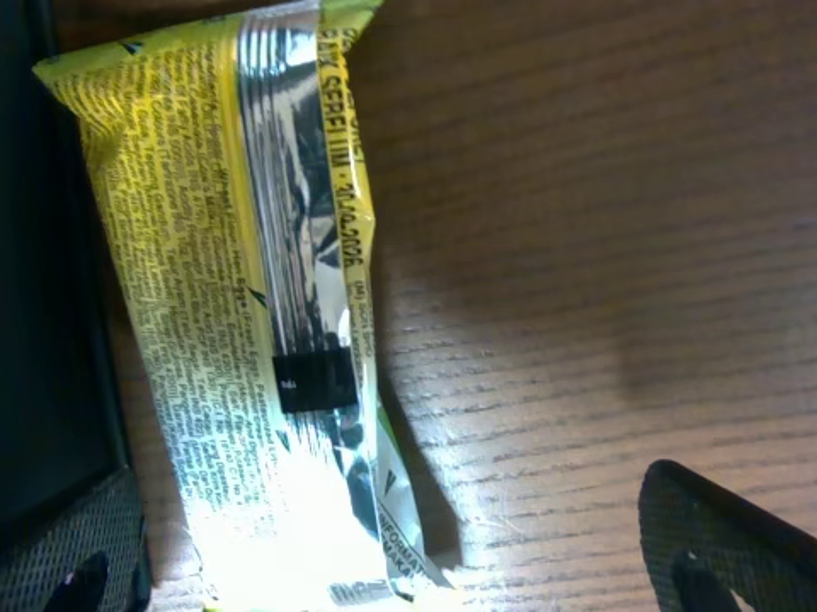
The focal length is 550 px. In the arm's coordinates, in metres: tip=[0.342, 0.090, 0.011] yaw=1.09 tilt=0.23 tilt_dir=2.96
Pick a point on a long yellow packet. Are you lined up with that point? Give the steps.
Long yellow packet: pixel (210, 101)
Spot straight below the gripper: (381, 497)
Gap right in the picture ~ -0.027 m
Gap up in the picture ~ 0.067 m
Picture right, in the arm's axes = (cos(yaw), sin(yaw)) = (cos(1.09), sin(1.09)) = (0.462, 0.887)
Picture up, in the arm's axes = (-sin(yaw), cos(yaw)) = (-0.887, 0.462)
Move = gap right * picture right + gap up * picture up = -0.027 * (0.462, 0.887) + 0.067 * (-0.887, 0.462) = (-0.072, 0.007) m
Target = tip + move = (0.342, 0.090) + (-0.072, 0.007) = (0.270, 0.097) m
Length of the move = sqrt((-0.072)**2 + 0.007**2) = 0.072 m
Lined up (within 0.02 m)? 0.072 >= 0.02, so no
